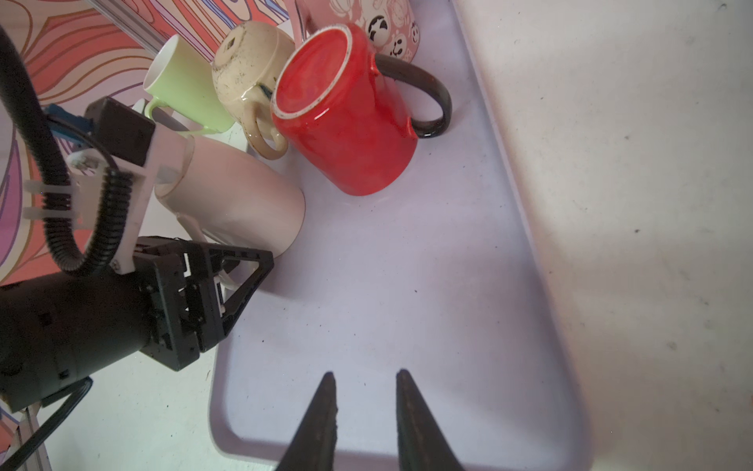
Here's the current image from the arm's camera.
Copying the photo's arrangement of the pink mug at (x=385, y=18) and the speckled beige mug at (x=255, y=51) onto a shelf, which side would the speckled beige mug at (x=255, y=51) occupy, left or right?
left
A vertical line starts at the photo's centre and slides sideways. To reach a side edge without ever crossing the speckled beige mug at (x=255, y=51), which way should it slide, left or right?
right
